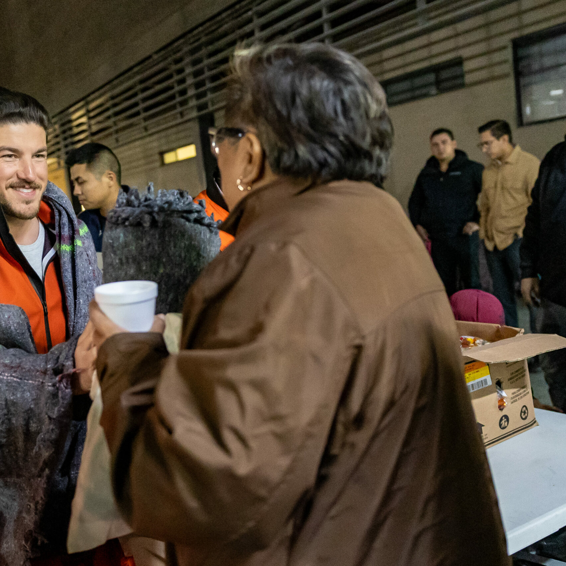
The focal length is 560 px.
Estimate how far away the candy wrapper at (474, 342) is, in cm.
190.0
